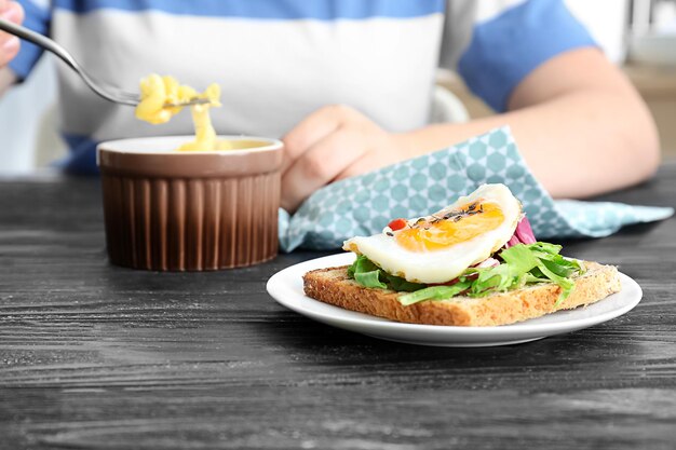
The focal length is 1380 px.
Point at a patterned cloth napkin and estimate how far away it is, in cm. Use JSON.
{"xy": [445, 189], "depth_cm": 82.9}
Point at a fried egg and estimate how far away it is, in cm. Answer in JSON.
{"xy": [445, 236], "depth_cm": 64.2}
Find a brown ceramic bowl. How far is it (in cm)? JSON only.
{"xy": [190, 203], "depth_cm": 77.5}
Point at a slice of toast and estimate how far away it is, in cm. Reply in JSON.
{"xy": [462, 307], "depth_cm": 59.5}
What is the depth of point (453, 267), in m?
0.616
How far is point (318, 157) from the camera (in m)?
0.877
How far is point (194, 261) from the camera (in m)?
0.776
